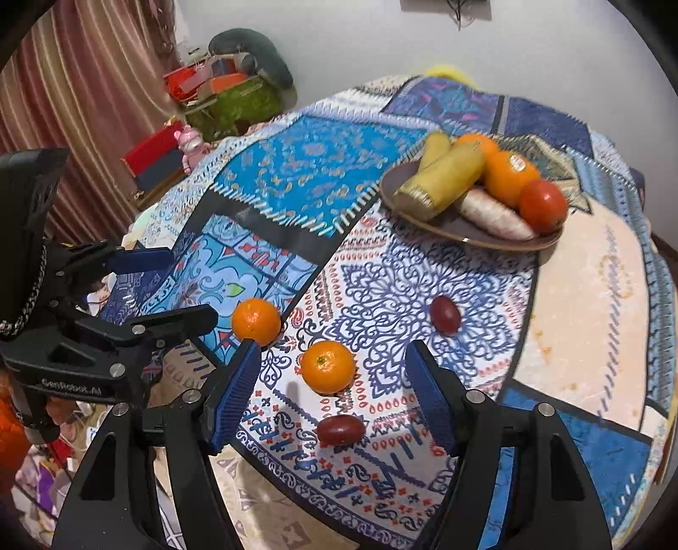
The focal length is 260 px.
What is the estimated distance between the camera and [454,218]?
0.695ft

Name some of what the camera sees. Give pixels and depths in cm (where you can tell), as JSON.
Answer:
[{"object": "plate", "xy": [431, 226]}, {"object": "desk", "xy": [592, 296]}, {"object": "small red fruit", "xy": [340, 428], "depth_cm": 13.1}]

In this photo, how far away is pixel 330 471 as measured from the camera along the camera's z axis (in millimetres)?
126

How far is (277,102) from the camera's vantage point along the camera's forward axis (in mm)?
1327

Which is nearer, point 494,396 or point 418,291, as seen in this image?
point 494,396

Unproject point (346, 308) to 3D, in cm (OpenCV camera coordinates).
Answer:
(1.1, 2.1, 19.5)

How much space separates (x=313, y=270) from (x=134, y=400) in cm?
16.9

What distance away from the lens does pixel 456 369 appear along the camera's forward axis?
0.491ft

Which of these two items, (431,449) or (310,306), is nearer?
(431,449)

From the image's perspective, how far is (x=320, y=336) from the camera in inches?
7.30

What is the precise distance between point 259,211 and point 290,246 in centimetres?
7.2

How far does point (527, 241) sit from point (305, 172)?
0.25 metres

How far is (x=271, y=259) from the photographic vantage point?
0.783 feet

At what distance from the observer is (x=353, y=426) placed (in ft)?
0.43

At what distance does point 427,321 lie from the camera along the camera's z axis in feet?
0.58

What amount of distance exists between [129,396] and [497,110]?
25.27 inches

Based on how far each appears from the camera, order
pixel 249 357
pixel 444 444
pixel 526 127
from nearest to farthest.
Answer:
pixel 444 444, pixel 249 357, pixel 526 127

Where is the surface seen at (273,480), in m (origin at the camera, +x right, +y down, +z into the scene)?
(-0.035, 0.123, 0.124)
